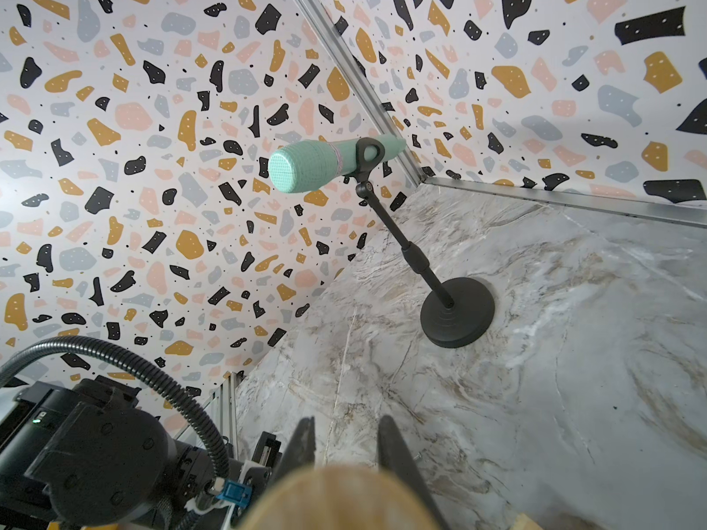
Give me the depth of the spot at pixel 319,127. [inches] 28.6 in.
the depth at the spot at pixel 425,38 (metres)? 0.495 m.
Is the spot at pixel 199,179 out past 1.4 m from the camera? No.
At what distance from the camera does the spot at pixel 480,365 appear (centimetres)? 40.2 cm.
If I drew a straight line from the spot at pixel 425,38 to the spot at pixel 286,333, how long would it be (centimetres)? 65.7 cm.
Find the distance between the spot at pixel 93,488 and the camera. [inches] 6.5 in.
